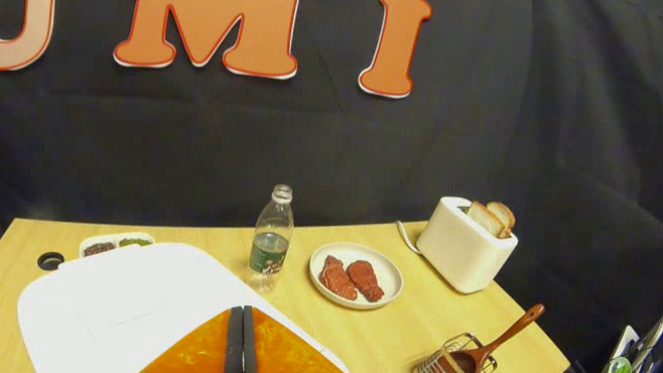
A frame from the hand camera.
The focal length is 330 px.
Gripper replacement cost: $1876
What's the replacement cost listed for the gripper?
$1876
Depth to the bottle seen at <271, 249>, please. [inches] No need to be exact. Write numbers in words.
nineteen inches
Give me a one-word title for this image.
Tabletop
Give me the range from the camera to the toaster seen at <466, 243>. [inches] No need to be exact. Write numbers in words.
twenty-five inches
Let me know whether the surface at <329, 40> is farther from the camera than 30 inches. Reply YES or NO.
NO
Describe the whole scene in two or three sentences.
A light wood tabletop holds a plate with two reddish-brown pieces of meat, a clear bottle with a green label, a white toaster with bread slices, and a wooden ladle in a wire holder. A large white surface covers the left side, with the gripper's orange and black fingers in front of it. Behind the table hangs a dark cloth with big orange letters on it.
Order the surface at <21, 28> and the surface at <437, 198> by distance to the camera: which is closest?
the surface at <21, 28>
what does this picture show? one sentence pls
A light wood table with a white toaster holding bread, a plate of meat pieces, a clear bottle and other kitchen items, in front of a black cloth backdrop.
